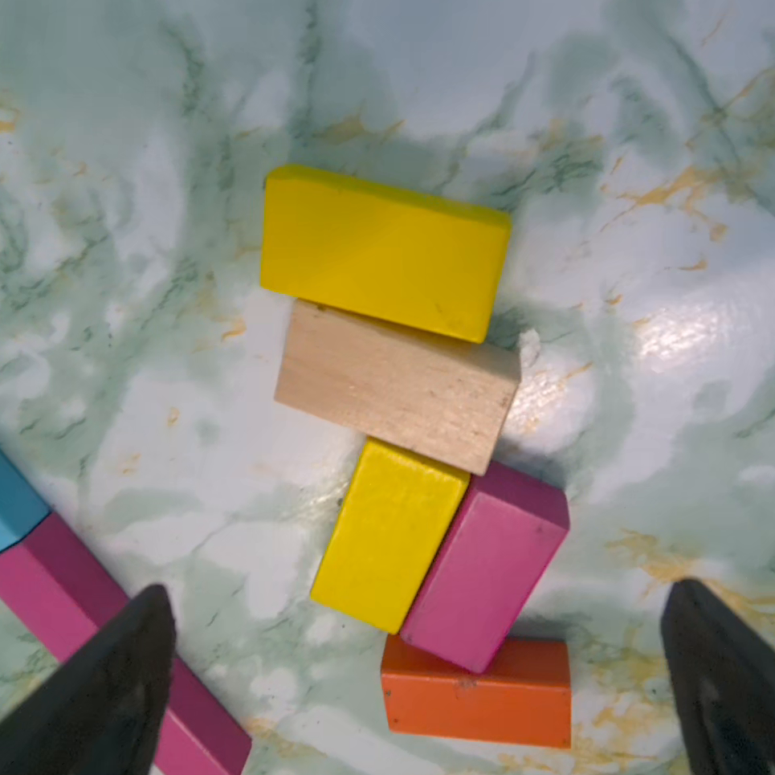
- the yellow block near <367, 249> longest visible dimension: 6 cm.
- the magenta block near <506, 533> observed depth: 15 cm.
- object length the magenta block near <506, 533>: 6 cm.
- the tan block near <414, 386> est. width: 3 cm.
- the magenta block near <506, 533> measured width: 3 cm.
